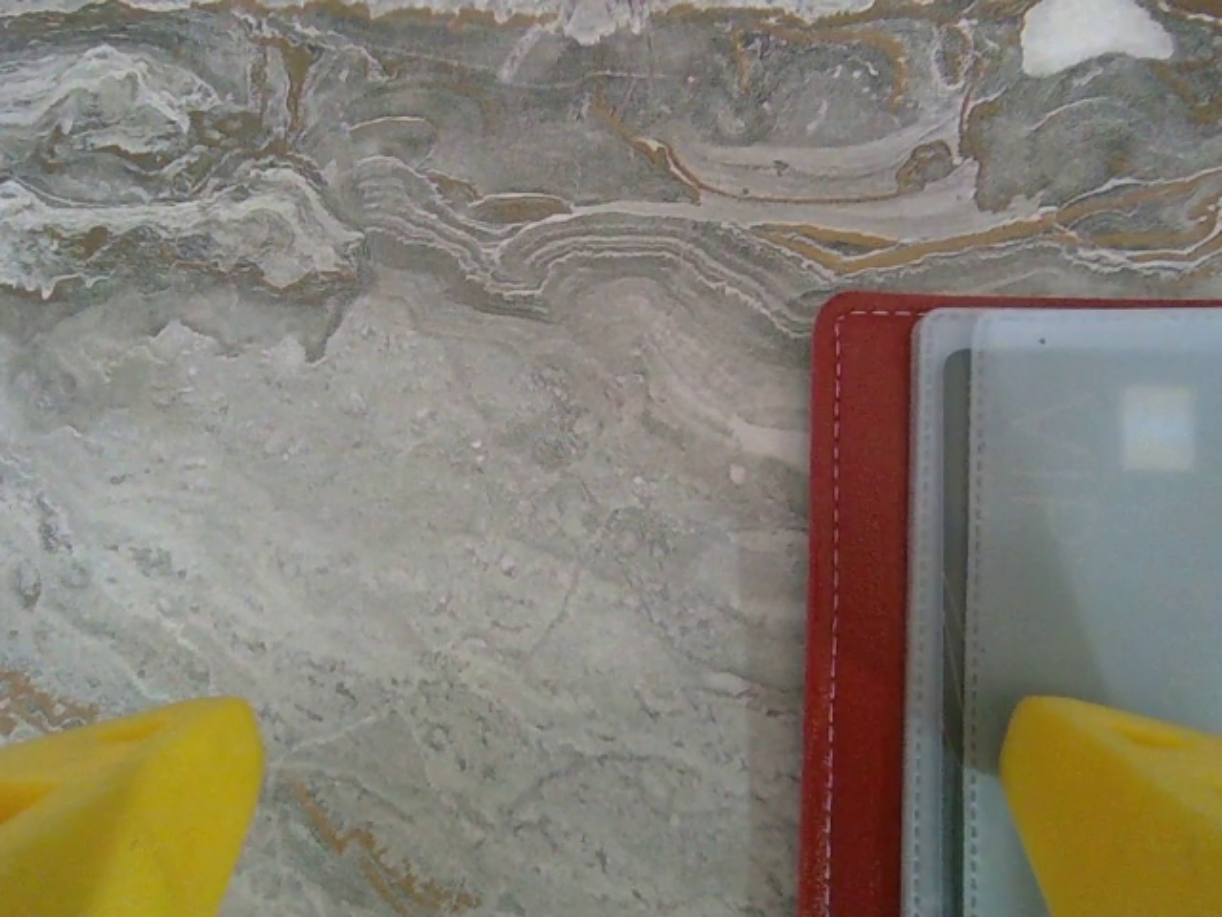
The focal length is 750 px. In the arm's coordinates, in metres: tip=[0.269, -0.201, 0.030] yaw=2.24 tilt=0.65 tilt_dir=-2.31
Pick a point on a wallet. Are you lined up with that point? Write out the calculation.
Wallet: pixel (1016, 453)
Where the gripper would land if it went straight down: (644, 722)
Offset right in the image ≈ 0.053 m
Offset up in the image ≈ 0.037 m
Image right, in the arm's axes = (cos(yaw), sin(yaw)) = (cos(2.24), sin(2.24)) = (-0.620, 0.784)
Image up, in the arm's axes = (-sin(yaw), cos(yaw)) = (-0.784, -0.620)
Move = offset right * image right + offset up * image up = 0.053 * (-0.620, 0.784) + 0.037 * (-0.784, -0.620) = (-0.062, 0.019) m
New position = tip + move = (0.269, -0.201) + (-0.062, 0.019) = (0.207, -0.182) m
Length of the move = sqrt((-0.062)^2 + 0.019^2) = 0.065 m
Lined up (within 0.02 m)? 0.065 >= 0.02, so no
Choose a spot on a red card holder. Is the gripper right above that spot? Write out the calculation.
Red card holder: pixel (863, 329)
Where the gripper would land if it went straight down: (644, 722)
Offset right in the image ≈ 0.033 m
Offset up in the image ≈ 0.057 m
Image right, in the arm's axes = (cos(yaw), sin(yaw)) = (cos(2.24), sin(2.24)) = (-0.620, 0.784)
Image up, in the arm's axes = (-sin(yaw), cos(yaw)) = (-0.784, -0.620)
Move = offset right * image right + offset up * image up = 0.033 * (-0.620, 0.784) + 0.057 * (-0.784, -0.620) = (-0.065, -0.009) m
New position = tip + move = (0.269, -0.201) + (-0.065, -0.009) = (0.204, -0.210) m
Length of the move = sqrt((-0.065)^2 + (-0.009)^2) = 0.066 m
Lined up (within 0.02 m)? 0.066 >= 0.02, so no
